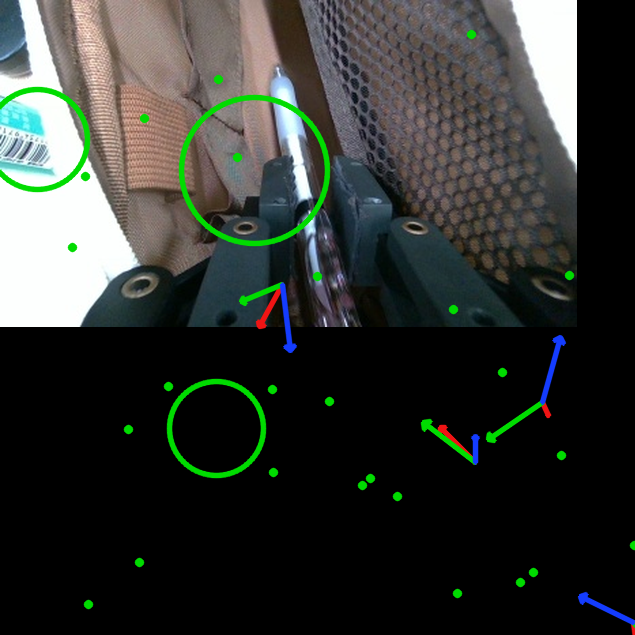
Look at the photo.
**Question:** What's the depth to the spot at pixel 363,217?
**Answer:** 7.5 centimeters.

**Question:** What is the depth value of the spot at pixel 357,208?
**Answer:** I'd estimate 7.7 centimeters.

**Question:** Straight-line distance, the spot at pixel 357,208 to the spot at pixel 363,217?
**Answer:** Close to 0.3 centimeters.

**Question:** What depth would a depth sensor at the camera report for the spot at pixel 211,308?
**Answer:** The depth is 5.0 centimeters.

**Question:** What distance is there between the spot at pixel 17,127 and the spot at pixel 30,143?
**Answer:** Estimated: 1.4 centimeters.

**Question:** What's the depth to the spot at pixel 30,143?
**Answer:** About 8.9 centimeters.

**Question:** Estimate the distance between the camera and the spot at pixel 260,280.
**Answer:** It's 5.6 centimeters away.

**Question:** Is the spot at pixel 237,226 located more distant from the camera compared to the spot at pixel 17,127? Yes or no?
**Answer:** no

